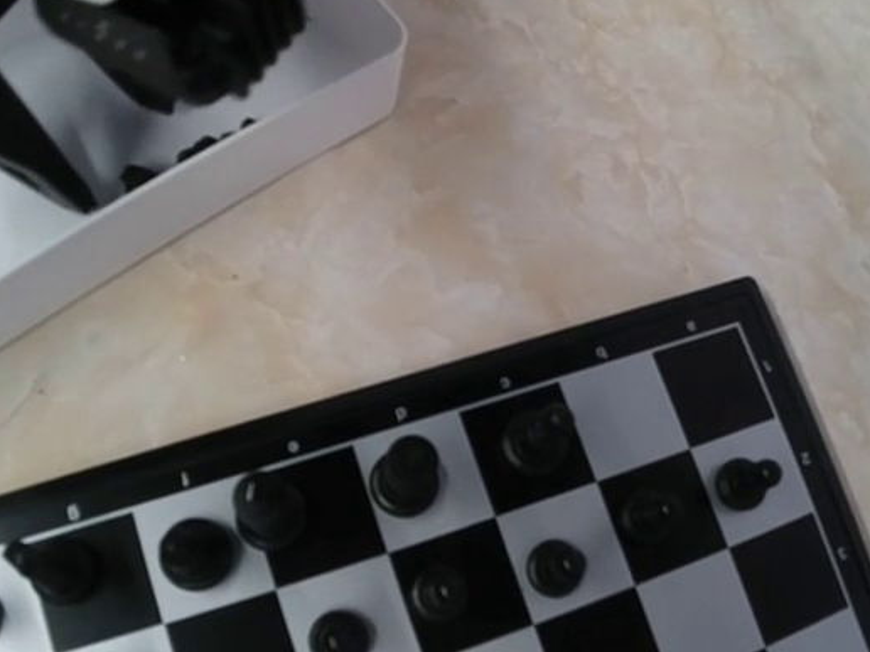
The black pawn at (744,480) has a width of 2 centimeters.
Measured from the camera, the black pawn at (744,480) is 25 centimeters away.
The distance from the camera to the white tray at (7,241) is 25 centimeters.
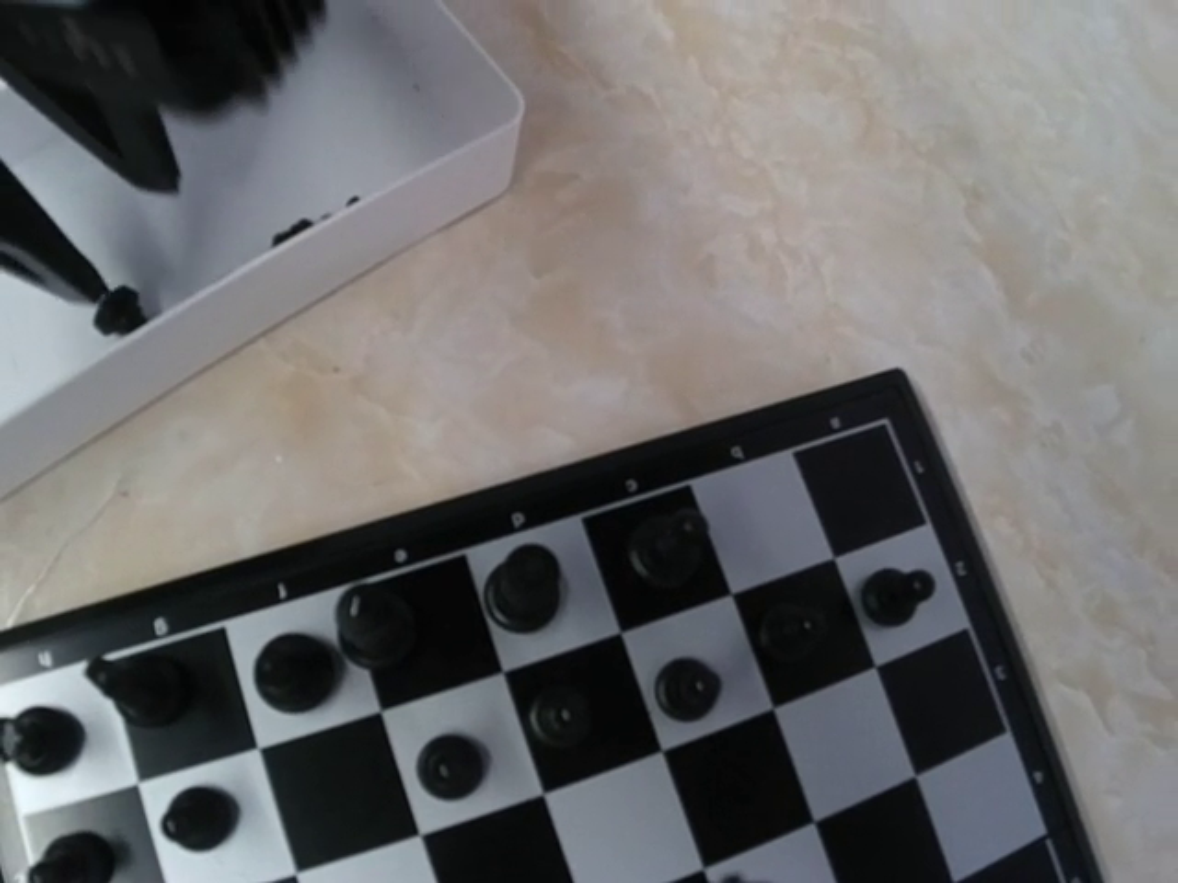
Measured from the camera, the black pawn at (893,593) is 24 centimeters away.
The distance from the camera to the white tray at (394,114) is 29 centimeters.
